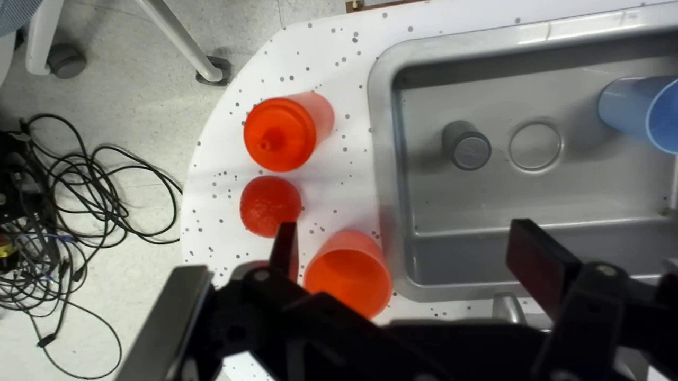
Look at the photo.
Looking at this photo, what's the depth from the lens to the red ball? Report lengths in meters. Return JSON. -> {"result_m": 0.26}
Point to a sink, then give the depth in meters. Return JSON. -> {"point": [382, 158], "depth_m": 0.27}
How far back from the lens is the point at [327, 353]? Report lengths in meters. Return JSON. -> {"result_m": 0.08}
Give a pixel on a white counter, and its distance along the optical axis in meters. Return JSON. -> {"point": [355, 69], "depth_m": 0.25}
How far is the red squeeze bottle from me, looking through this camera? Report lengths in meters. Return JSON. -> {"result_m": 0.19}
